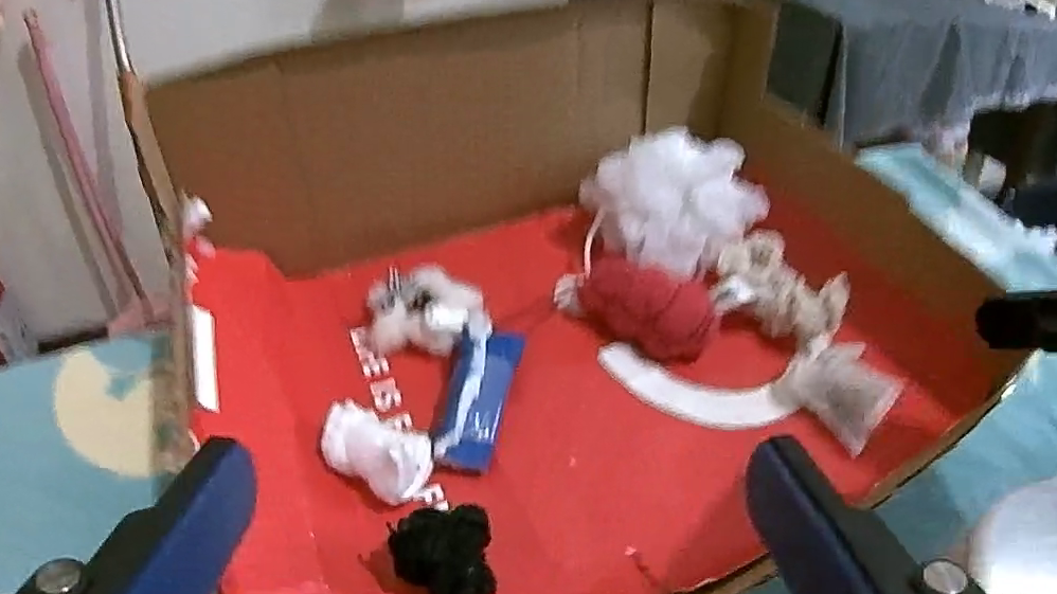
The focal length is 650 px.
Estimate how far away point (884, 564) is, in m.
0.069
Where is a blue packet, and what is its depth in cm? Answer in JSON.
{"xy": [465, 437], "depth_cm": 26.6}
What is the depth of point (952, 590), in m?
0.061
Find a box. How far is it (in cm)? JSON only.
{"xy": [300, 146], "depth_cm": 32.3}
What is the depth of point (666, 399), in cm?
29.5
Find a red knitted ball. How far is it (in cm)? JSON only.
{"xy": [665, 313], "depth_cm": 30.8}
